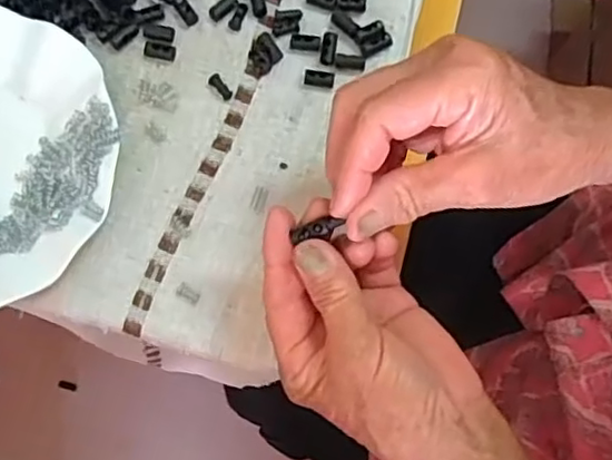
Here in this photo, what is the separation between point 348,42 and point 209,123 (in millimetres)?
98

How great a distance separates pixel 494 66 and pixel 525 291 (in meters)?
0.19

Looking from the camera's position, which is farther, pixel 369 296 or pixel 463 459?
pixel 369 296

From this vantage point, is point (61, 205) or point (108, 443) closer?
point (61, 205)

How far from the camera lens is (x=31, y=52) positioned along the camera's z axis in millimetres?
411

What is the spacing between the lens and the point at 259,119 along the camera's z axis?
42.0 cm

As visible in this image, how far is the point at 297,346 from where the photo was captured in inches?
12.91

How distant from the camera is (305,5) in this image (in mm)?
440

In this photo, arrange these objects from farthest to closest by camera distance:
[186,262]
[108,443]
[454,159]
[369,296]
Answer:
[108,443]
[186,262]
[369,296]
[454,159]

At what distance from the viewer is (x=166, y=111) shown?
41.9 cm

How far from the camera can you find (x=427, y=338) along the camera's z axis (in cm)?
34.1

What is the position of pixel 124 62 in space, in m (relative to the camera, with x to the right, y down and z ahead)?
(-0.113, -0.102, 0.427)

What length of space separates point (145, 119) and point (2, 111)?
0.09m

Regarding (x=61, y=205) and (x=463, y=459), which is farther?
(x=61, y=205)

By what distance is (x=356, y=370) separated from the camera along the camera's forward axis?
11.77 inches

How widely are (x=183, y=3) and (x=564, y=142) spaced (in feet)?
0.82

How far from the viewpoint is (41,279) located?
0.37 meters

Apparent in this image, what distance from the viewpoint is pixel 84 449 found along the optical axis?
0.83 meters

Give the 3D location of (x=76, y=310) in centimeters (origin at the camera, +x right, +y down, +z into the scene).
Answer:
(-13.3, 4.7, 38.5)

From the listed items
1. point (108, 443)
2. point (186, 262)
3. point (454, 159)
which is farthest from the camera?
point (108, 443)

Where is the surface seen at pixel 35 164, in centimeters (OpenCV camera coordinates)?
(-16.0, -3.8, 39.9)

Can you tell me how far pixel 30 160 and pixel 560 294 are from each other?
1.033 ft

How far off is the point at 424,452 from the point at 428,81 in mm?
159
